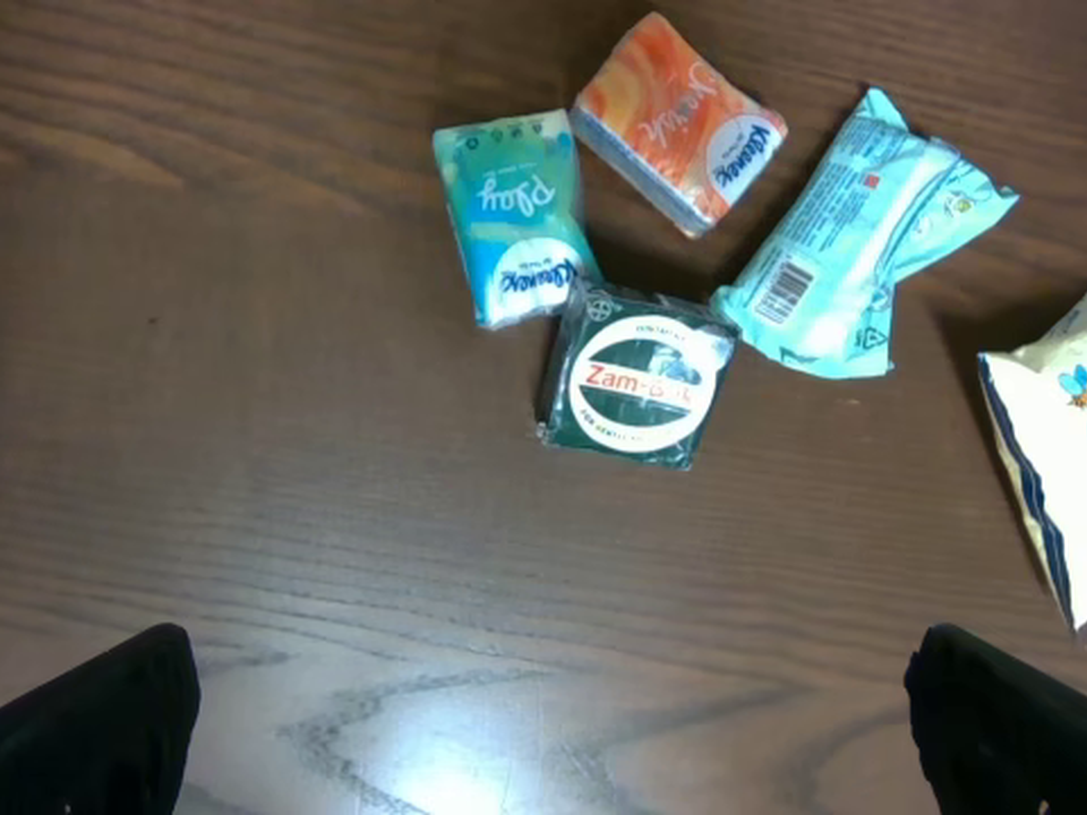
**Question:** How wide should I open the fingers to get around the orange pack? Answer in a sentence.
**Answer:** I'd estimate 7.2 centimeters.

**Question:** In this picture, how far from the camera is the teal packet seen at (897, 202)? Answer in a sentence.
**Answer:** That's 28.9 centimeters.

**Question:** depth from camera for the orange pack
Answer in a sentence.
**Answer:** I'd say 28.3 centimeters.

